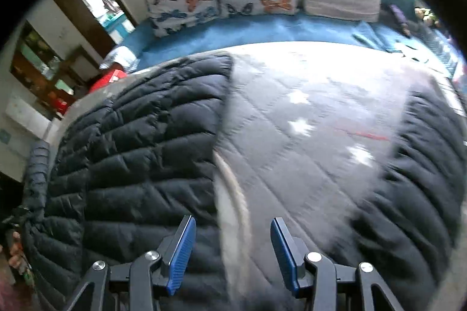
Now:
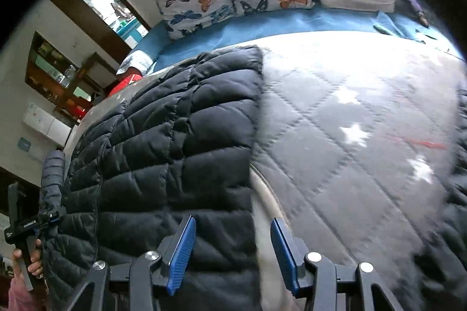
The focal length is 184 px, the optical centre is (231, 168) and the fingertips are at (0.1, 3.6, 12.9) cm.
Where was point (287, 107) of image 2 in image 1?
[247, 105]
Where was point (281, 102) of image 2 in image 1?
[243, 101]
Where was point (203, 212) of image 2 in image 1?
[176, 180]
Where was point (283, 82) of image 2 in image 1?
[246, 85]
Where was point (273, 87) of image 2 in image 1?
[239, 89]
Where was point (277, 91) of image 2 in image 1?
[241, 92]
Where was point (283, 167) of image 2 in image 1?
[240, 150]
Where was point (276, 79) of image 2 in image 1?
[242, 83]
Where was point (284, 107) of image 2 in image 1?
[245, 105]
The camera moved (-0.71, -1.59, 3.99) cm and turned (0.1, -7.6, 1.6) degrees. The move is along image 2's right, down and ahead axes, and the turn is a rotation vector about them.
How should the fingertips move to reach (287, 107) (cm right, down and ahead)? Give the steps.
In image 1: (247, 105)
Lens distortion: too large to triangulate
Estimated depth ≈ 15.9 cm
Right of the camera ≈ 5.2 cm
Down from the camera ≈ -5.6 cm
Offset = (right, down, depth) − fingertips = (5.2, -5.6, 15.9) − (0.1, 3.6, 12.9) = (5.1, -9.2, 3.0) cm
Between the fingers? no
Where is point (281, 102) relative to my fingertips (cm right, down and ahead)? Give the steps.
In image 1: (243, 101)
Lens distortion: too large to triangulate
Estimated depth ≈ 16.5 cm
Right of the camera ≈ 4.8 cm
Down from the camera ≈ -6.4 cm
Offset = (right, down, depth) − fingertips = (4.8, -6.4, 16.5) − (0.1, 3.6, 12.9) = (4.7, -10.0, 3.6) cm
Between the fingers? no
